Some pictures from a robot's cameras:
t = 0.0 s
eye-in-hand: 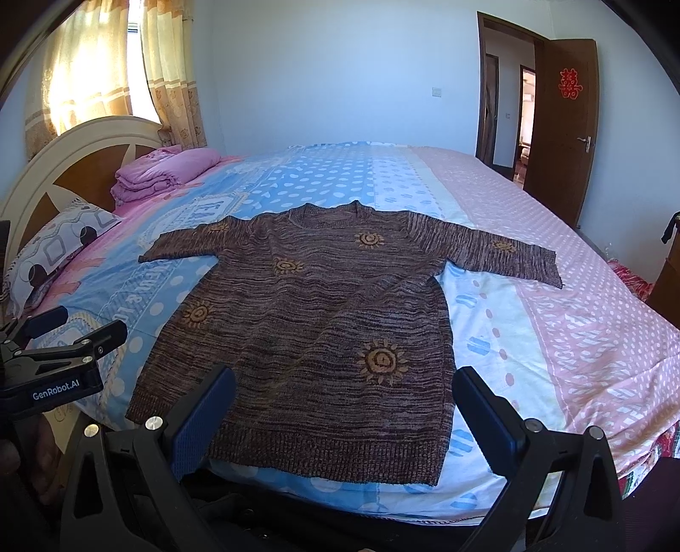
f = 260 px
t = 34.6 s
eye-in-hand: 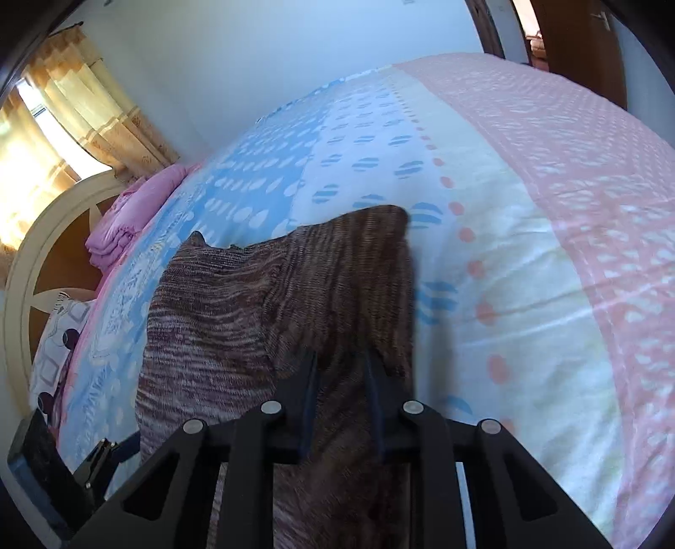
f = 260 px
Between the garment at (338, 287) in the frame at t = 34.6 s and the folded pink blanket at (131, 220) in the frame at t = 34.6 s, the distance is 110.9 cm.
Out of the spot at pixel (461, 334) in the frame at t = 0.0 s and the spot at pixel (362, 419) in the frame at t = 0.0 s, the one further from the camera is the spot at pixel (461, 334) in the frame at t = 0.0 s.
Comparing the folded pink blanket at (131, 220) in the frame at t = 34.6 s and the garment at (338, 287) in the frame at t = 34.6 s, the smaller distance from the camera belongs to the garment.
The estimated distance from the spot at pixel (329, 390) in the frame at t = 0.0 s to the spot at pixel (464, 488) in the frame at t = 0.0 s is 17.2 cm.
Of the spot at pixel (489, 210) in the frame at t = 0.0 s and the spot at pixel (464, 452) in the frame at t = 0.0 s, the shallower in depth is the spot at pixel (464, 452) in the frame at t = 0.0 s.
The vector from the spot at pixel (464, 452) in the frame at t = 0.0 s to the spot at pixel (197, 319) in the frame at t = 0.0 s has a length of 36.2 cm.
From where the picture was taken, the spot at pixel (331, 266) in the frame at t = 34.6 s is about 14.3 cm away.
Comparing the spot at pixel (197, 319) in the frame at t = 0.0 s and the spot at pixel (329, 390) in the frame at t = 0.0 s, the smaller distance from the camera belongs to the spot at pixel (329, 390) in the frame at t = 0.0 s.
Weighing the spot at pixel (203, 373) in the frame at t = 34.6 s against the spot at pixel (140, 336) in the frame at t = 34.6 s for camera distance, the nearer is the spot at pixel (203, 373) in the frame at t = 34.6 s.
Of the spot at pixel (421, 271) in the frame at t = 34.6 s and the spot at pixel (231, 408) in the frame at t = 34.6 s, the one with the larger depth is the spot at pixel (421, 271) in the frame at t = 34.6 s.
